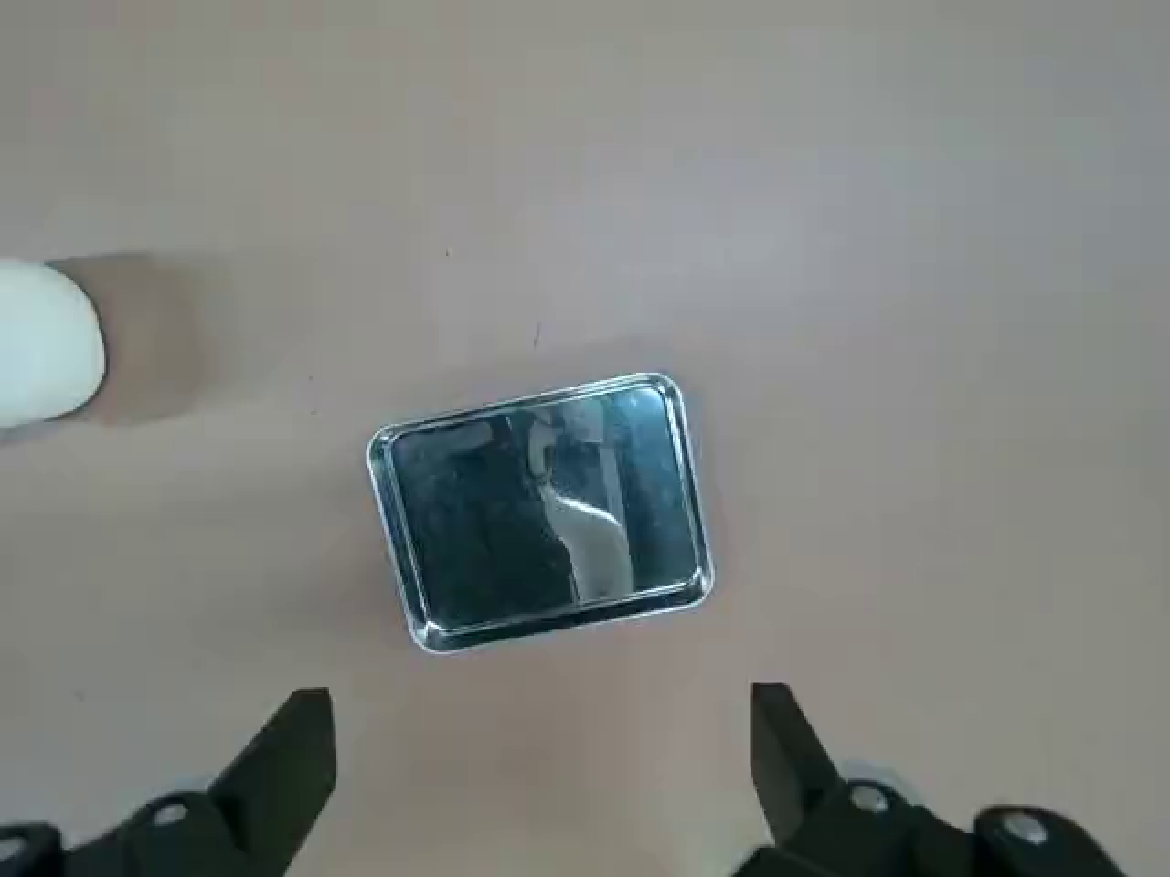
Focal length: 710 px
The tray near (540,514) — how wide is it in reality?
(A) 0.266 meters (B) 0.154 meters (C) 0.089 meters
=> A
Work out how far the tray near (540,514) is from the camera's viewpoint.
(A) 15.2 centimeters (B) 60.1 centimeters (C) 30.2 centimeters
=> B
